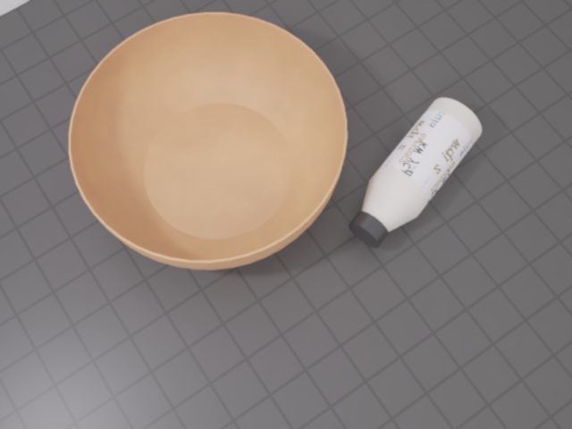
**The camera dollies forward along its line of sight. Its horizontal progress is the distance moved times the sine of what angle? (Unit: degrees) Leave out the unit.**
20

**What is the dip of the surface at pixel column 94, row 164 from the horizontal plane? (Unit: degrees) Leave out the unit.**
65

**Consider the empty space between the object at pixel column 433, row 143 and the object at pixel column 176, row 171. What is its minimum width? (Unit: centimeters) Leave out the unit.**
2.7

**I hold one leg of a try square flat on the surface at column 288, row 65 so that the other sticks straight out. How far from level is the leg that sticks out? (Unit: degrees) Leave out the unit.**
22

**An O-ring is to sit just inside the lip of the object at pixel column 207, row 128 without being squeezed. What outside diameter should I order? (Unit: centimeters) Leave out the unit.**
20.7

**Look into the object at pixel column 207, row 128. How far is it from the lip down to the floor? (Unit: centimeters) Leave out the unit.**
7.4

